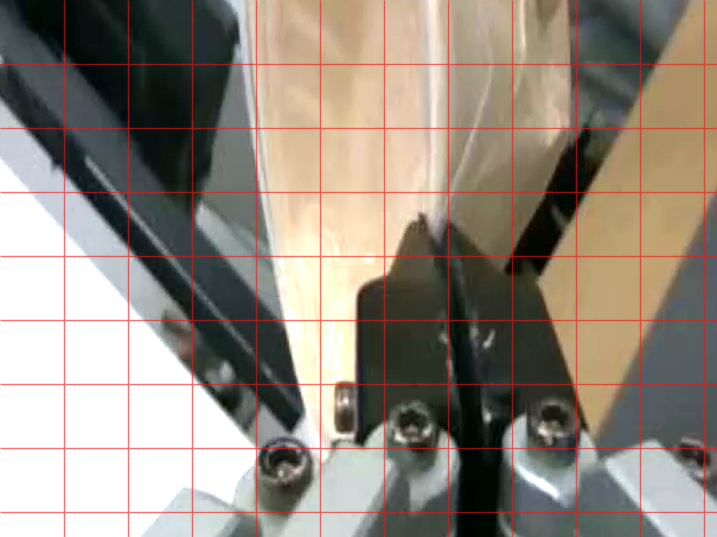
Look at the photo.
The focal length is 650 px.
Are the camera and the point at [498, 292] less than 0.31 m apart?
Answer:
yep
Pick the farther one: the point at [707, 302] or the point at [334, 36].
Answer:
The point at [707, 302] is the more distant one.
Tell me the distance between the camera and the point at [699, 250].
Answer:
The depth is 0.500 m.
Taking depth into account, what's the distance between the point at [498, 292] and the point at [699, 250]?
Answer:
Straight line: 0.444 m.
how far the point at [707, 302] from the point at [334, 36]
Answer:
Around 0.375 m, point to point.
